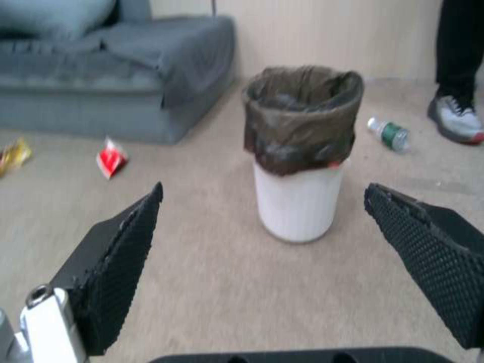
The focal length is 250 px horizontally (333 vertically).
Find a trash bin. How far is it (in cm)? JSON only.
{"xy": [301, 110], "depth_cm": 44.9}
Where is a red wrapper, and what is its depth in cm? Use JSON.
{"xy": [111, 159], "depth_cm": 91.4}
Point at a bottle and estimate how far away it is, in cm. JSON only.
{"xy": [394, 136], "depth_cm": 85.2}
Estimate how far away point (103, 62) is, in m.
0.96
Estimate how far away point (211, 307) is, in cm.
49.8
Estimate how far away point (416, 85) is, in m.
1.31
